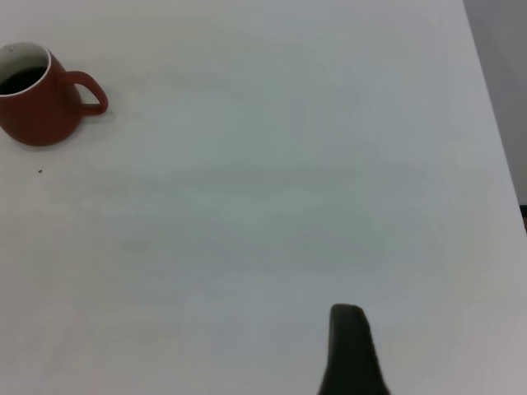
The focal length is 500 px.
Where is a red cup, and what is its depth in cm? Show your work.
Position in the image: (41, 114)
Opposite edges: (53, 56), (53, 143)
Size in pixels = 143 - 56 = 87 px
Actual size ≈ 10.2 cm
Distance from the camera = focal length · actual size / size in pixels = 500 · 10.2 / 87 = 58.6 cm
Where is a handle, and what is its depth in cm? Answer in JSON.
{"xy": [70, 77], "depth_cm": 54.5}
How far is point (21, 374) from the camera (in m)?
0.461
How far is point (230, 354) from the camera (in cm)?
46.8
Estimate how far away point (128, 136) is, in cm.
59.5
